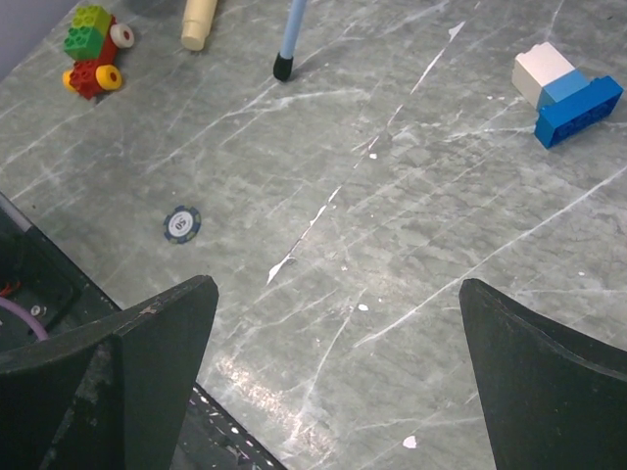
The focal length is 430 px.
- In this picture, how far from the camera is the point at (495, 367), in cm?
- 10.9 cm
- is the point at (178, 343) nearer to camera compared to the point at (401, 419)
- Yes
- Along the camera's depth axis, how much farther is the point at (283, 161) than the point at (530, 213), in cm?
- 9.1 cm
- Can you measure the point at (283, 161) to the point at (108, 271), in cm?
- 20.6 cm
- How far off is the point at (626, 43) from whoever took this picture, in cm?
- 36.0 cm
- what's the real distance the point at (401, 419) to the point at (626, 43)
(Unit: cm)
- 38.6 cm
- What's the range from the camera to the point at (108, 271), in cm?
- 44.1 cm
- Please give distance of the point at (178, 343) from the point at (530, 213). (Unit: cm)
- 30.6 cm
